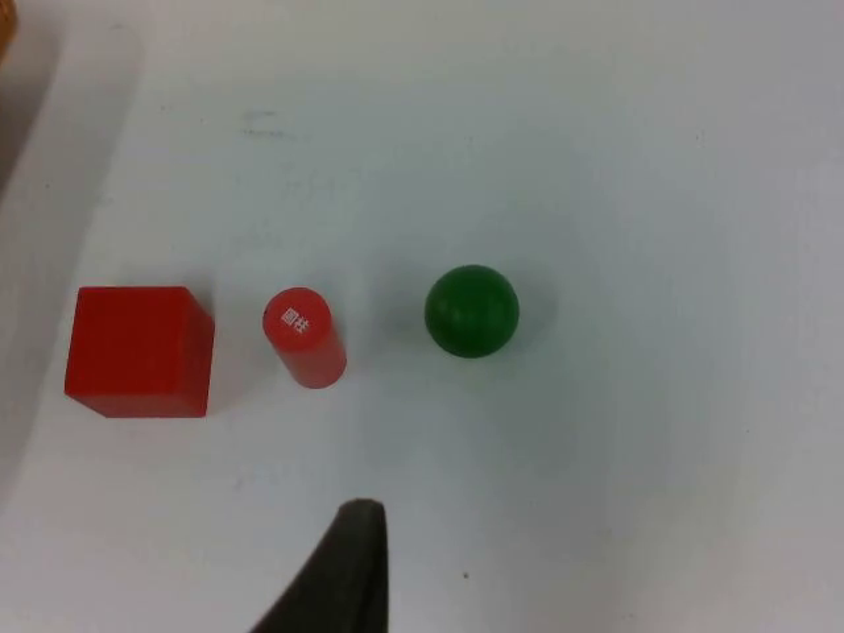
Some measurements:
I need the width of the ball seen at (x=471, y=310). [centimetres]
Roughly 4.4 centimetres
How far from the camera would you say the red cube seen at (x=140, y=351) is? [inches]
Roughly 13.8 inches
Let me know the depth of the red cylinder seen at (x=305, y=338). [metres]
Roughly 0.337 metres
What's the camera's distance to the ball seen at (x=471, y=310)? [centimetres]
Roughly 36.4 centimetres
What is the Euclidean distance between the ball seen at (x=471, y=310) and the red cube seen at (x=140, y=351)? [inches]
Roughly 5.8 inches
